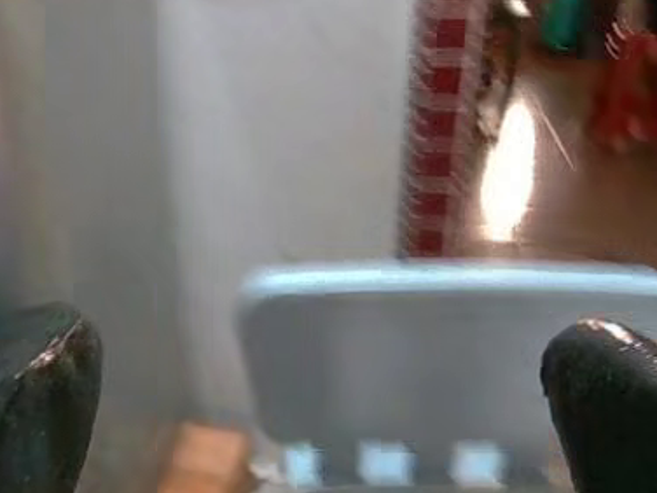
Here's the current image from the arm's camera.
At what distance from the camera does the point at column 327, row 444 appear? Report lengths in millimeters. 640 millimeters
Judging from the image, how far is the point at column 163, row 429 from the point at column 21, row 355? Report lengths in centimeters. 93.9 centimeters
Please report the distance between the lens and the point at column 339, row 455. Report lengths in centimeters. 64.7 centimeters
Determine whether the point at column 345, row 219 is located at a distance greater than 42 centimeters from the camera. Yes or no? Yes
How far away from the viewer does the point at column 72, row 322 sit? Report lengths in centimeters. 8.7 centimeters
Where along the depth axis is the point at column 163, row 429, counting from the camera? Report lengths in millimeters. 960 millimeters
